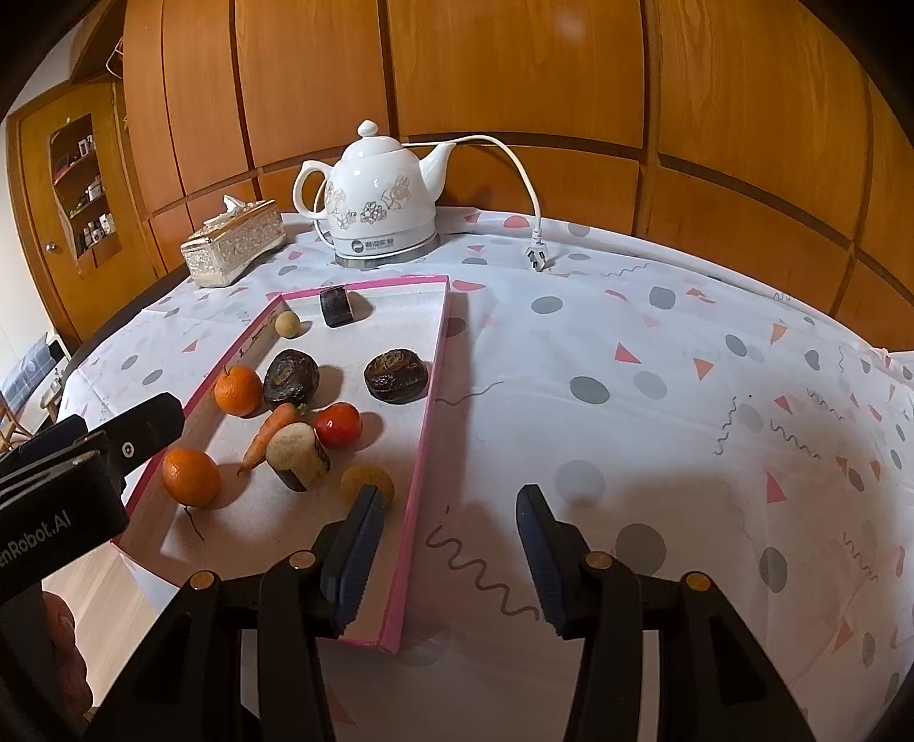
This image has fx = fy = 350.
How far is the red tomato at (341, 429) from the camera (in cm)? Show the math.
Physical span: about 2.7 cm
Edges: (329, 405), (349, 446)
Span in the image = sqrt((349 - 329)^2 + (446 - 405)^2) = 46 px
Distance from the camera = focal length * physical span / span in the image = 350 * 2.7 / 46 = 20.5 cm
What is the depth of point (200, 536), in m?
0.162
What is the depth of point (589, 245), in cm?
42.3
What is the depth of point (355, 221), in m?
0.379
